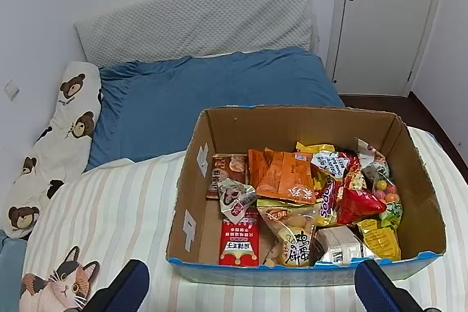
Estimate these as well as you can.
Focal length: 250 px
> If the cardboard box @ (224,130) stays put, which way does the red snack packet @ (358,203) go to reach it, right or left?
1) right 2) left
2
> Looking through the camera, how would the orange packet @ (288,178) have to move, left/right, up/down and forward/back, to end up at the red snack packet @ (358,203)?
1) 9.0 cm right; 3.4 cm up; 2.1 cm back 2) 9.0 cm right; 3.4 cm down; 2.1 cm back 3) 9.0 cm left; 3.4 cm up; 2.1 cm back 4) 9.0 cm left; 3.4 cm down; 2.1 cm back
2
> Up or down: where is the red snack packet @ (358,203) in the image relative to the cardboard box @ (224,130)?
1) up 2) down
2
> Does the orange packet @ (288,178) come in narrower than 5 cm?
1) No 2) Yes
1
